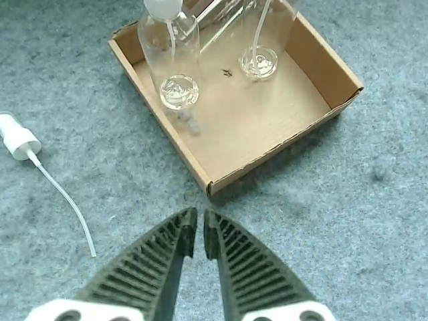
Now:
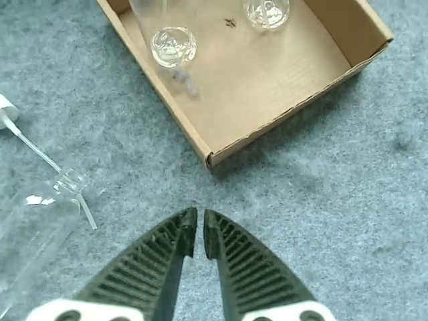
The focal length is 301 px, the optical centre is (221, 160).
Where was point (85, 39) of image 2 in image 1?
[103, 85]
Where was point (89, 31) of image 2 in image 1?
[106, 78]
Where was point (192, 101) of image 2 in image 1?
[194, 137]
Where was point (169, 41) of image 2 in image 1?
[175, 88]
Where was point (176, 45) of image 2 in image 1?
[181, 90]
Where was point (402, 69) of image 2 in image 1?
[376, 112]
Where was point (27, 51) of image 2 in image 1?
[51, 94]
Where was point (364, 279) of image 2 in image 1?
[350, 299]
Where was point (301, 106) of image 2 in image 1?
[288, 143]
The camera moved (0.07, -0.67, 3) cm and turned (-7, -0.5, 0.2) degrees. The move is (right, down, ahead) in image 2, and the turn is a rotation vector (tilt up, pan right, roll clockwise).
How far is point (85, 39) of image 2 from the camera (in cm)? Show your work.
Same point in image 1: (103, 85)
Lens distortion: small
Without the rotation = (103, 85) rotated by (7, 0.5, -0.2) degrees = (101, 45)
Shift in x = 101 - 85 = 16 px
Pixels from centre = 101 - 221 = -120 px
Depth = (focal length * move right - pixels from centre * move ahead) / shift = (301 * 0.07 - (-120) * 3) / 16 = (21.07 - (-360)) / 16 = 381.07 / 16 = 23.8 cm
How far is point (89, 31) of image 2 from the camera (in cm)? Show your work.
Same point in image 1: (106, 78)
Lens distortion: small
Without the rotation = (106, 78) rotated by (7, 0.5, -0.2) degrees = (104, 38)
Shift in x = 104 - 89 = 15 px
Pixels from centre = 104 - 221 = -117 px
Depth = (focal length * move right - pixels from centre * move ahead) / shift = (301 * 0.07 - (-117) * 3) / 15 = (21.07 - (-351)) / 15 = 372.07 / 15 = 24.8 cm
